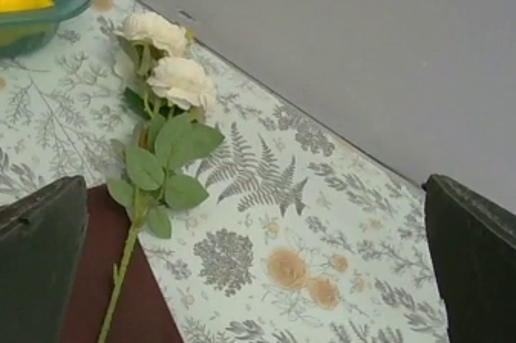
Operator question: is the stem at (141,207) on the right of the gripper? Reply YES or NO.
NO
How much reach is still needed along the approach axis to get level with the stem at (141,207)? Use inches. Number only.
7.3
